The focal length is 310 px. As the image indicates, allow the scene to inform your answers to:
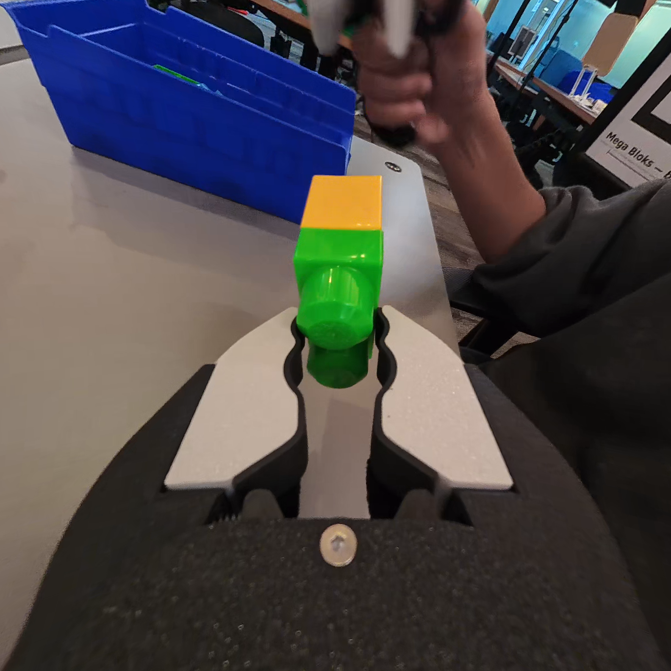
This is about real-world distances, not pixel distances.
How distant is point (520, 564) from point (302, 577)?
33 millimetres

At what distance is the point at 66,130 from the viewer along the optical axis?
12.12 inches

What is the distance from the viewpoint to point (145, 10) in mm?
371

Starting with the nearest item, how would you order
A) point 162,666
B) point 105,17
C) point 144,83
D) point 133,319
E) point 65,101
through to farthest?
point 162,666, point 133,319, point 144,83, point 65,101, point 105,17

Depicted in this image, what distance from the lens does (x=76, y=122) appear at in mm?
298

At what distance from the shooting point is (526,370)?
1.170 feet

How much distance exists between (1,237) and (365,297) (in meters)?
0.30

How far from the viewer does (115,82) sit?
0.27m

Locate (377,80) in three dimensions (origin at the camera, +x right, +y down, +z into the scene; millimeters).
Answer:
(33, -194, 229)

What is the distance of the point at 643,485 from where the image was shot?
9.43 inches

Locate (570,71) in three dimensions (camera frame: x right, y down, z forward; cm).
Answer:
(181.5, -203.9, 227.9)

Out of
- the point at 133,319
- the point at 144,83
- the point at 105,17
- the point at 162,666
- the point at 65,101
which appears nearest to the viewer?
the point at 162,666

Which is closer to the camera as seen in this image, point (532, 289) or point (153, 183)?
point (153, 183)

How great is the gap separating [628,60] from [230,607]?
223.93 inches

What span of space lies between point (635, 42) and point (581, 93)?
290.0 centimetres

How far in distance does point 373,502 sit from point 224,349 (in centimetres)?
15.3

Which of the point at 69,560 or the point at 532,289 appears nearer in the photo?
the point at 69,560

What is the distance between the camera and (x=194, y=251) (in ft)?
0.94

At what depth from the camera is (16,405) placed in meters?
0.18

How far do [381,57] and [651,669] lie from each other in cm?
30.0

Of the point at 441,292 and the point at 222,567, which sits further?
the point at 441,292

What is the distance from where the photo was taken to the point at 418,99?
23.9cm

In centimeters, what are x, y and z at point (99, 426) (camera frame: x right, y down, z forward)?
(-13.7, 5.3, 18.2)
